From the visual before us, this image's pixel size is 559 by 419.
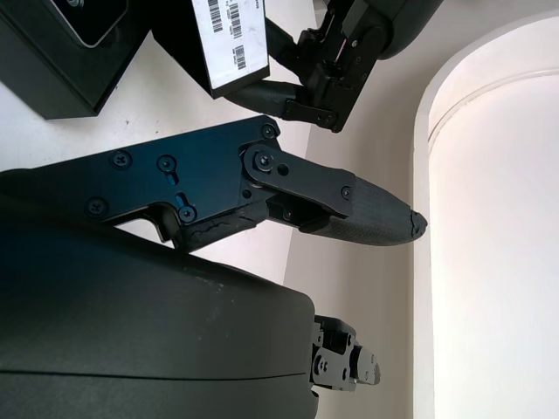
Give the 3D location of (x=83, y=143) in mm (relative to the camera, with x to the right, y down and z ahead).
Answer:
(-144, -47, 241)

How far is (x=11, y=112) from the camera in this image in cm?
19.0

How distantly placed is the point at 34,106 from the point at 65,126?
0.03m

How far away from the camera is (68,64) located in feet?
0.57

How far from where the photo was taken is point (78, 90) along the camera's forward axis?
0.18 meters

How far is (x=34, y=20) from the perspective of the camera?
0.509 feet

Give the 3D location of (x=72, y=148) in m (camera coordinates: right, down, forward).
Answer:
(-0.147, -0.042, 0.232)

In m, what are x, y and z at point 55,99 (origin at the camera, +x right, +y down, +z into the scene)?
(-0.126, -0.060, 0.184)

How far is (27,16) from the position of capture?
15.2cm

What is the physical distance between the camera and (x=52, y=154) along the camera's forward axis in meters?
0.22

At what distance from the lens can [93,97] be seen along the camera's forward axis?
19.0 centimetres

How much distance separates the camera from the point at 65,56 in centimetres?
17.2

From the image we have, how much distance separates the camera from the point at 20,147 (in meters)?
0.20
